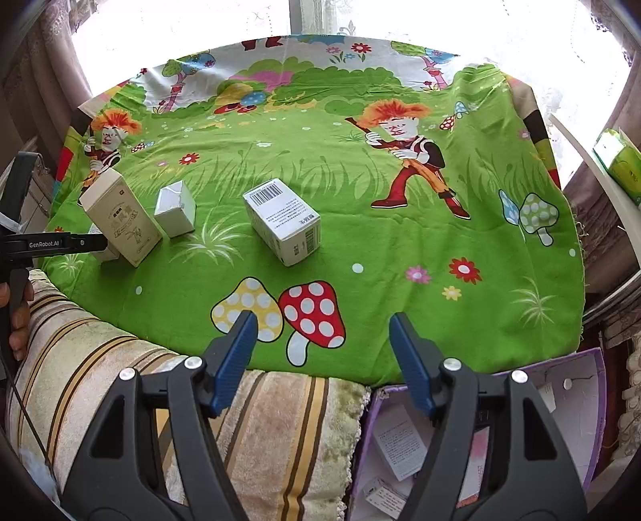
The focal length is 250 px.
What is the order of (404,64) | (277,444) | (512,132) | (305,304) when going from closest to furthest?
(277,444) → (305,304) → (512,132) → (404,64)

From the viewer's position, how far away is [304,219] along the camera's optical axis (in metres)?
0.198

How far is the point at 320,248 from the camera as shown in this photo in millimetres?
229

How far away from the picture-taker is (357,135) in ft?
1.123

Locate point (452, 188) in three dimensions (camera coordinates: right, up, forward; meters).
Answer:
(0.161, 0.076, 0.276)

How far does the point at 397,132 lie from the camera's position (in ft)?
1.126

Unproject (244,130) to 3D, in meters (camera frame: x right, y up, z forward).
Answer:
(-0.135, 0.202, 0.370)

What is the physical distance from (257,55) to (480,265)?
1.957 feet

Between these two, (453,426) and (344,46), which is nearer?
(453,426)

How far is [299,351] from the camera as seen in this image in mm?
176

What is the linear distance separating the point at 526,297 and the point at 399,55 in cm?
51.9

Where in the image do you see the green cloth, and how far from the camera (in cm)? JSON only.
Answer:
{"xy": [361, 249], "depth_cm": 22.7}

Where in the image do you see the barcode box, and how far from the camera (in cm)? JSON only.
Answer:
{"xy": [283, 221], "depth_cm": 19.6}

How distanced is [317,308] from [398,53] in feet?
1.784

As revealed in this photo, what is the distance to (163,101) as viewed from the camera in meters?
0.421

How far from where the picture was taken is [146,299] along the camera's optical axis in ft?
0.653

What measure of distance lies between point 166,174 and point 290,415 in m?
0.361

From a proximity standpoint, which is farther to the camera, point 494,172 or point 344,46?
point 344,46

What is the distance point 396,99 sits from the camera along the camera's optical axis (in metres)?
0.373
